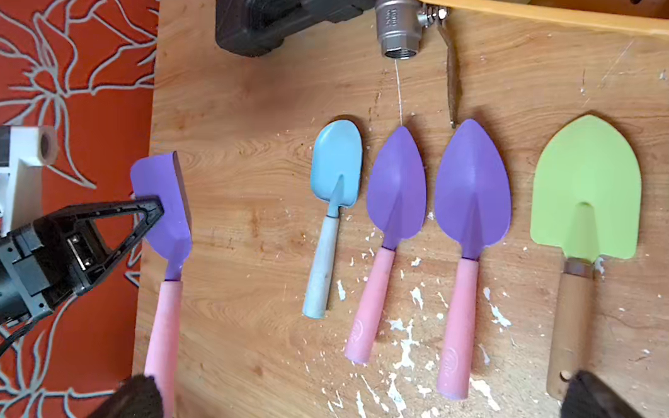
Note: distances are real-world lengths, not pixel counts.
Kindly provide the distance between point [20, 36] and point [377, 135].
About 63cm.
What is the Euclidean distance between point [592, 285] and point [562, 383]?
About 7cm.
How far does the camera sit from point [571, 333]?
About 29cm.
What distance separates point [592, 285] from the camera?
About 30cm.
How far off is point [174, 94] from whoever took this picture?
About 74cm.
